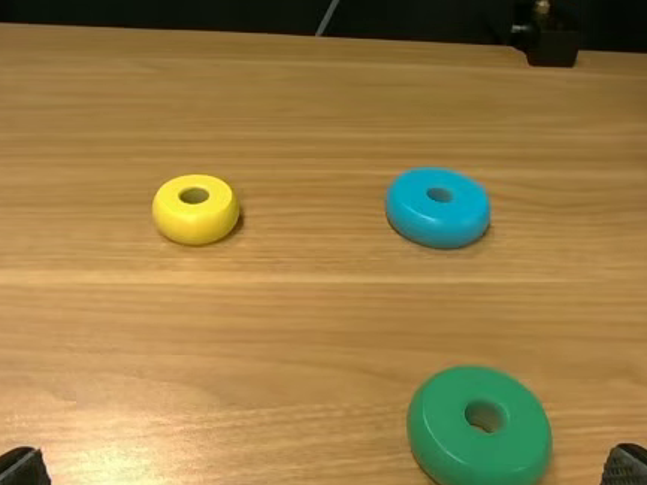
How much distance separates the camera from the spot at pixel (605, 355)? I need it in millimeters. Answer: About 285 millimeters.
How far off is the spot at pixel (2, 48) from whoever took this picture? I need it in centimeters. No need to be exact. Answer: About 51 centimeters.
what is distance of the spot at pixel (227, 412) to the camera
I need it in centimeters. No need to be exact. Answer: About 24 centimeters.
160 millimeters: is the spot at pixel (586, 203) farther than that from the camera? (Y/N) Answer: Y.
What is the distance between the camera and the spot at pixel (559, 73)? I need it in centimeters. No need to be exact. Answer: About 56 centimeters.
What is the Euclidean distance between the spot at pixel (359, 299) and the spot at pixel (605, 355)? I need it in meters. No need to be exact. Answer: About 0.13 meters.
